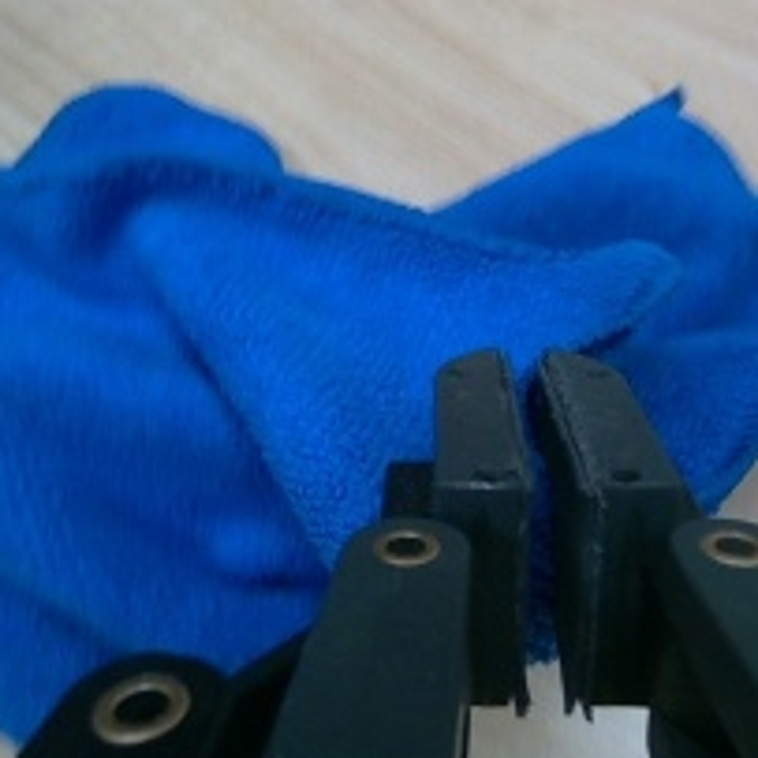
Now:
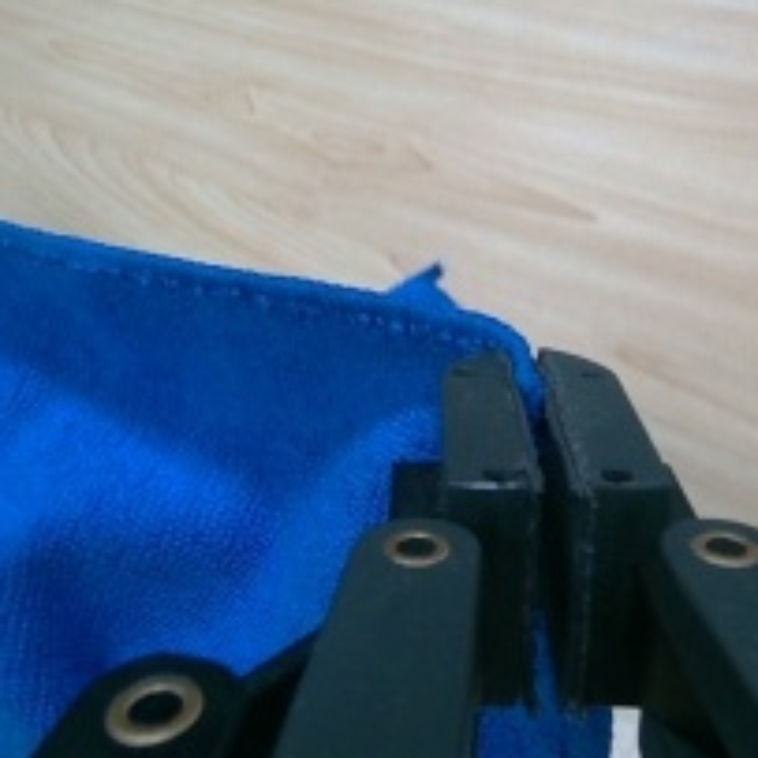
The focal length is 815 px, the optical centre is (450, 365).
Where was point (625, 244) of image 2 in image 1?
out of view
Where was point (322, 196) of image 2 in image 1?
out of view
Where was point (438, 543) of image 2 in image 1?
on the gripper
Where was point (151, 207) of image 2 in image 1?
out of view
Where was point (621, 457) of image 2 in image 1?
on the gripper
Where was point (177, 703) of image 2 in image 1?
on the gripper
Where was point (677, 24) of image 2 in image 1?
out of view
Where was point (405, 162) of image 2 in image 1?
out of view
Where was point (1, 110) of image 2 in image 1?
out of view
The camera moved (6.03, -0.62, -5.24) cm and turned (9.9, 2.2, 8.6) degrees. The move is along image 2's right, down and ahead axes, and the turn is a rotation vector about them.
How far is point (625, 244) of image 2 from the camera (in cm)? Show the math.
Same point in image 1: out of view, so can't triangulate
Estimated depth ≈ 28.6 cm
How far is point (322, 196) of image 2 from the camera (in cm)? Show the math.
Same point in image 1: out of view, so can't triangulate
Estimated depth ≈ 32.3 cm
